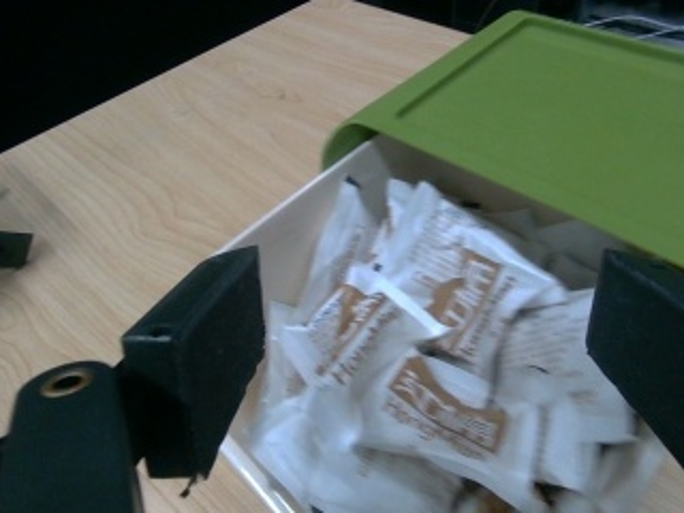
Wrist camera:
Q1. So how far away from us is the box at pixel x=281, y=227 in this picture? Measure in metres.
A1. Approx. 0.174 metres

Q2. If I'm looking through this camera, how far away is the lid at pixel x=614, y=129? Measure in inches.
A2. Approx. 6.4 inches

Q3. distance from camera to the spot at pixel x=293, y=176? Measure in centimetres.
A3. Approx. 36.6 centimetres

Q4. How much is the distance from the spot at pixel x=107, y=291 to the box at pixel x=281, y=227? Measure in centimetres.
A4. Approx. 18.9 centimetres

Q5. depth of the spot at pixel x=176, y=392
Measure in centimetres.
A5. Approx. 6.8 centimetres

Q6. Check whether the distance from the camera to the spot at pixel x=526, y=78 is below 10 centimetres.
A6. No

